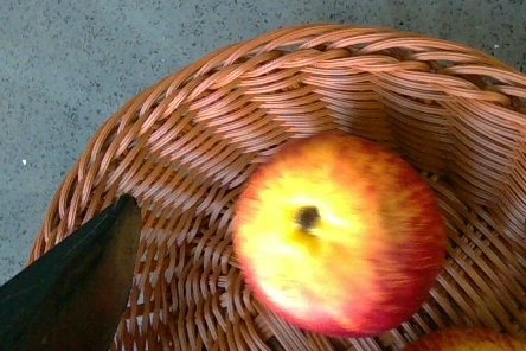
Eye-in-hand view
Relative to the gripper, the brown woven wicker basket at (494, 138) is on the right.
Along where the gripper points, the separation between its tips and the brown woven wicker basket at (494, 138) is 5.6 centimeters.
